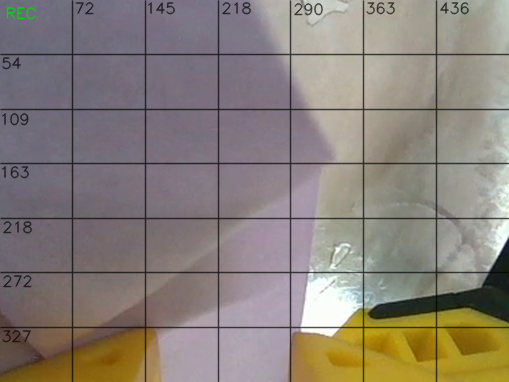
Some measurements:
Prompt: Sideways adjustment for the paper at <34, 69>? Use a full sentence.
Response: The left-right offset of the paper at <34, 69> with respect to the end effector is 2.2 centimeters to the left.

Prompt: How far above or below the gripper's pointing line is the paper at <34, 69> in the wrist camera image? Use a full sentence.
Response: The end-effector-frame vertical offset from the gripper line to the paper at <34, 69> comes out to 5.3 centimeters up.

